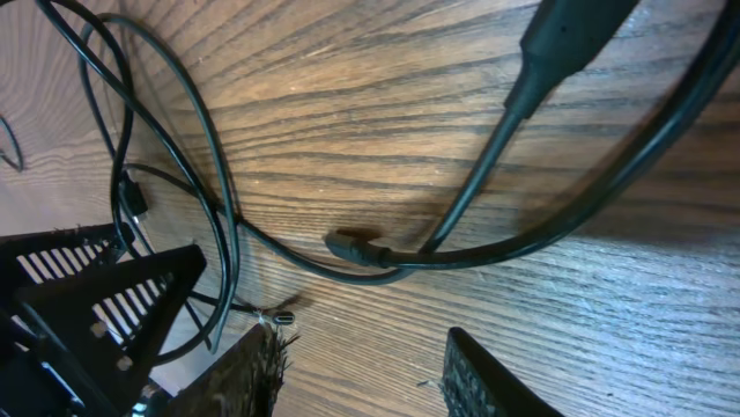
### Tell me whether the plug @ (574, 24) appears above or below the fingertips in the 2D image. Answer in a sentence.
The plug @ (574, 24) appears above the fingertips in the 2D image.

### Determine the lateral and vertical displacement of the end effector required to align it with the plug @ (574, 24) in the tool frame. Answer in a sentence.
It needs 3.9 cm to the right and 7.3 cm up.

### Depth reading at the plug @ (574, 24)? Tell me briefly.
Roughly 7.0 cm from the viewpoint.

